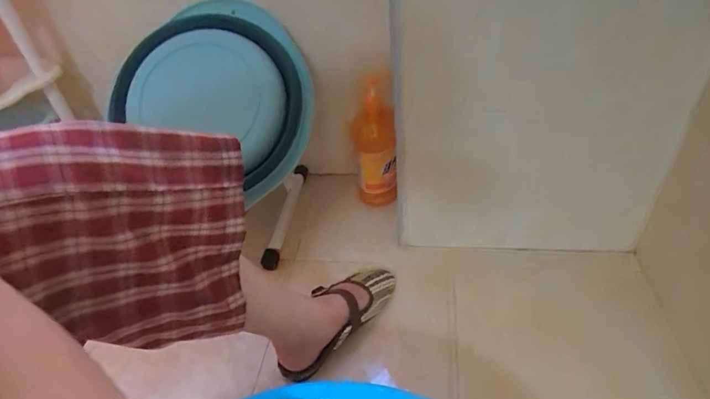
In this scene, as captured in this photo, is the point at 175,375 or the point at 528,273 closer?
the point at 175,375

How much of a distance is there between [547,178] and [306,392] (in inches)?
22.29

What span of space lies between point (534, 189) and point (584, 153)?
0.117m

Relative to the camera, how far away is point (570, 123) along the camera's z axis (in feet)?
2.178

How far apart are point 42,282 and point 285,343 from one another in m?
0.326

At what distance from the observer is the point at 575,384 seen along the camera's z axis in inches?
24.15

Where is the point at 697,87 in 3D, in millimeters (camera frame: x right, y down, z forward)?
(458, -151, 583)

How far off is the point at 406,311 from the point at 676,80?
508mm

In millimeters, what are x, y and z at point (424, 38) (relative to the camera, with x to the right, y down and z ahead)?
(89, -208, 561)

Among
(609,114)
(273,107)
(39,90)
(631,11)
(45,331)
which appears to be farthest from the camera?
(39,90)

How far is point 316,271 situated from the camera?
0.814m

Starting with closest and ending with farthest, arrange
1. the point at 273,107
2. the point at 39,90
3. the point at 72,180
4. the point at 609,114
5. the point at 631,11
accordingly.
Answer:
the point at 72,180 → the point at 631,11 → the point at 609,114 → the point at 273,107 → the point at 39,90

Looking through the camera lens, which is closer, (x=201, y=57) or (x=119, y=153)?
(x=119, y=153)

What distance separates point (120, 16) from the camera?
86.7 cm

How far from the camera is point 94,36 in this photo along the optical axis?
89.2 cm

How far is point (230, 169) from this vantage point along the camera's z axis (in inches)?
17.70

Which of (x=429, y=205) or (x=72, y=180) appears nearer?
(x=72, y=180)

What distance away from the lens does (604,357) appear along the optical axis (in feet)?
2.131

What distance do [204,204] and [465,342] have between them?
1.505 ft

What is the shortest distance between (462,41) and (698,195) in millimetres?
489

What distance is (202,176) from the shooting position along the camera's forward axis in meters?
0.431

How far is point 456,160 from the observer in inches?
32.14

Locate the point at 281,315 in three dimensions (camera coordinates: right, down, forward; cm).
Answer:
(-10.0, 16.0, 59.7)
